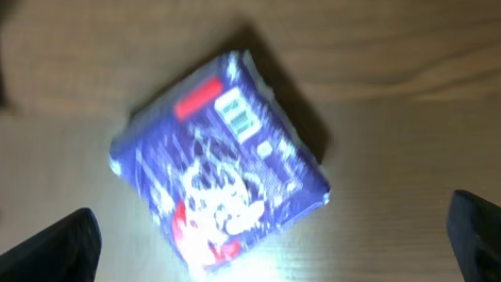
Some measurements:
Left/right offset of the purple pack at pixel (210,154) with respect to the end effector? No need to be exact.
4 cm left
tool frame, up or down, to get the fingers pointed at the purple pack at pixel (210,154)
down
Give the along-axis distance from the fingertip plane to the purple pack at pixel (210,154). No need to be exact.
approx. 13 cm
